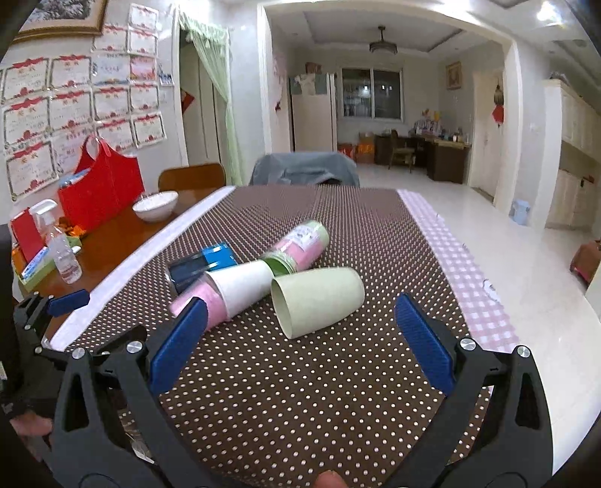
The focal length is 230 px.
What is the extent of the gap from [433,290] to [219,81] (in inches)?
92.75

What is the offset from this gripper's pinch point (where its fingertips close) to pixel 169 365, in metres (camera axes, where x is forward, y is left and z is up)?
(-0.062, 0.051, -0.014)

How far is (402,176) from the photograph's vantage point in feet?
11.856

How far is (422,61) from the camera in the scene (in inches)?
136.23

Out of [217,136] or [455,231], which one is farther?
[217,136]

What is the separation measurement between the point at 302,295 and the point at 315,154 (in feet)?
3.038

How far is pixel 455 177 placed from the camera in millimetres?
3311

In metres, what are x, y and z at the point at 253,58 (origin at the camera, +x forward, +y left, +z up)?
(1.918, 0.506, 1.850)

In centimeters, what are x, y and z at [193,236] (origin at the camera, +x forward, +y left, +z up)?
(53.1, 26.6, -0.8)

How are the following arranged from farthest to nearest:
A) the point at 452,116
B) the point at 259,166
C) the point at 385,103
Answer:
the point at 385,103 → the point at 452,116 → the point at 259,166

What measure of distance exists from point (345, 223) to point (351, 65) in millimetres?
4934

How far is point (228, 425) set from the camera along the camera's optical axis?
16.3 centimetres

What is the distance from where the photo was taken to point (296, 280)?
262mm

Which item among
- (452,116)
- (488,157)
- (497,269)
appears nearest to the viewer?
(497,269)

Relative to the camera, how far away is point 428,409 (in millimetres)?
159

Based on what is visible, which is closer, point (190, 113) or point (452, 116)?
point (190, 113)

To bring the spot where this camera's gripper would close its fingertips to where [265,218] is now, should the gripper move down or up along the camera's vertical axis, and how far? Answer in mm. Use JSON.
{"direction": "up", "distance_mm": 73}

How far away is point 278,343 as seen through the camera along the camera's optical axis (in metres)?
0.265

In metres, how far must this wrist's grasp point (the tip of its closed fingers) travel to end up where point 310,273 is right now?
0.149

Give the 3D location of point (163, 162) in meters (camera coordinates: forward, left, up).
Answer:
(1.296, 0.918, 0.466)

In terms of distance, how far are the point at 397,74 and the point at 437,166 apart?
2.363 m

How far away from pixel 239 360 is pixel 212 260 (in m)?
0.159

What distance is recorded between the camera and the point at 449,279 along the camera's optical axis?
336 millimetres

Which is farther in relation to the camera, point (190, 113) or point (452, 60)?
point (452, 60)

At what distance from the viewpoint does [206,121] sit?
2139 millimetres

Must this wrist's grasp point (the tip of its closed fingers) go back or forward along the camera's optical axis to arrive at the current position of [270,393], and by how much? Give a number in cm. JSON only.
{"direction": "forward", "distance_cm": 7.2}

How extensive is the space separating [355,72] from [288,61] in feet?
5.520
